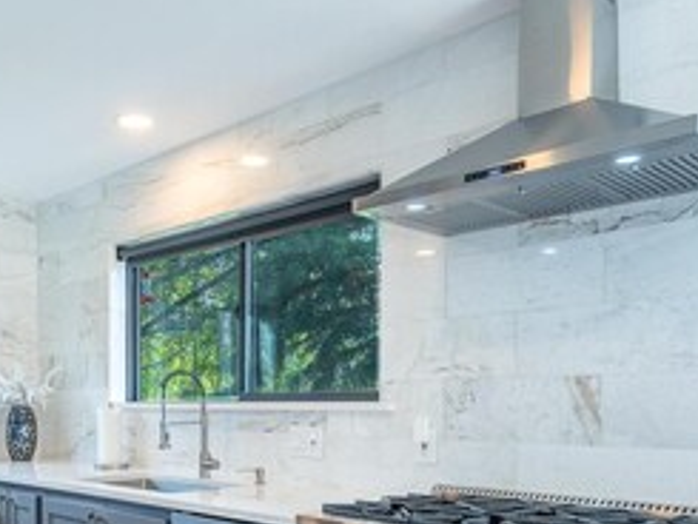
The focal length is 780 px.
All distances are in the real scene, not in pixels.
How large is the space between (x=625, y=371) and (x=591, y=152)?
70cm

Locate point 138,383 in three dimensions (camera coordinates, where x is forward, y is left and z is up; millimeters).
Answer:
(3924, 1110, -635)

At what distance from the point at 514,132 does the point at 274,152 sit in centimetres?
129

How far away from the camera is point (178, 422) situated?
352cm

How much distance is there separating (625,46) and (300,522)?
1.58 metres

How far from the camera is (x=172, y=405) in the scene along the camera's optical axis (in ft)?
11.6

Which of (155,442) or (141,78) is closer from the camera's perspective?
(141,78)

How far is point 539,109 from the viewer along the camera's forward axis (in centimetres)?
234

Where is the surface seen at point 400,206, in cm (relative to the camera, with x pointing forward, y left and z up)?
(224, -12, 13)

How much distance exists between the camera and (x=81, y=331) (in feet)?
13.4

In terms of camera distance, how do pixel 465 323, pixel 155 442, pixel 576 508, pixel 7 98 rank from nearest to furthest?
pixel 576 508
pixel 465 323
pixel 7 98
pixel 155 442

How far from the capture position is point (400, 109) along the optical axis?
9.49 feet

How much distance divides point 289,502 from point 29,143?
7.12 feet

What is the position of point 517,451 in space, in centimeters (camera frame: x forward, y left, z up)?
(240, -49, -59)

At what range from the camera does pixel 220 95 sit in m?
3.15

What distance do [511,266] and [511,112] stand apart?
47 cm

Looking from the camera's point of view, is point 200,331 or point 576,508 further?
point 200,331

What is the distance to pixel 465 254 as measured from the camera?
104 inches

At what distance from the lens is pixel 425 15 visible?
2628 millimetres

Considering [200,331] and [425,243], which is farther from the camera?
[200,331]

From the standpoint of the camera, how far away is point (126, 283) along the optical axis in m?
4.03

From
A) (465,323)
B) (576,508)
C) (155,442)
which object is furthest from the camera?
(155,442)

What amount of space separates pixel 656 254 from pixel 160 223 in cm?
226
